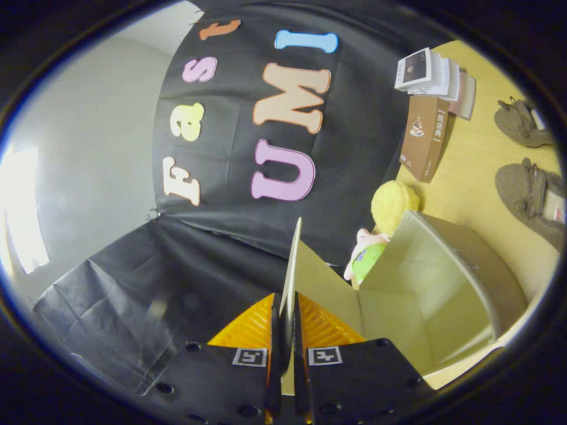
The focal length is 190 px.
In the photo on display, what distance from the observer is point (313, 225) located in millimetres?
1002

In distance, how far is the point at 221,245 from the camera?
1035mm

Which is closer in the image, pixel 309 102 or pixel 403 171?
pixel 403 171

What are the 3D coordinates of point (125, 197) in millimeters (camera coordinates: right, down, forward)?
(-1217, -150, 1123)

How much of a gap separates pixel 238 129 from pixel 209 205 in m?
0.523

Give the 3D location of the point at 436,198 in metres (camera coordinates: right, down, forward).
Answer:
(0.374, -0.044, 0.365)

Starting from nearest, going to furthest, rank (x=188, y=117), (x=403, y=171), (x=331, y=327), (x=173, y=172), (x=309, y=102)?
(x=331, y=327) → (x=403, y=171) → (x=309, y=102) → (x=188, y=117) → (x=173, y=172)

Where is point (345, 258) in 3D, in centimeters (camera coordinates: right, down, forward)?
(35.9, 30.4, 105.9)

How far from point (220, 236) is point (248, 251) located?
20.6 cm

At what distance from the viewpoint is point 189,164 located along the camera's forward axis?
979mm

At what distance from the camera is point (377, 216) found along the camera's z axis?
20.42 inches

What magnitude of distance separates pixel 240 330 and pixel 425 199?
20.88 inches

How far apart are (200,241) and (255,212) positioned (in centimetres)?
37.7

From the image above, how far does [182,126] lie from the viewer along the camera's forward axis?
863 millimetres

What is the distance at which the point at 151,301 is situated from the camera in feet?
2.186

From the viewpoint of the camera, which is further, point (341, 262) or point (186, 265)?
point (341, 262)

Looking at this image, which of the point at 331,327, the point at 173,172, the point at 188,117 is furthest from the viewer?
the point at 173,172

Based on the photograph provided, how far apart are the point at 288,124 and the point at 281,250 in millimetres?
741

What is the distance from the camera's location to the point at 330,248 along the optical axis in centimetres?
105.2

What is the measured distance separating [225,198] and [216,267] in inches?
16.88

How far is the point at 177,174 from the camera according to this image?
102.9cm

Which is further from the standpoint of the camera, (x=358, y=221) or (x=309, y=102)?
(x=358, y=221)

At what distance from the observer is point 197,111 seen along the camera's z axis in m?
0.807
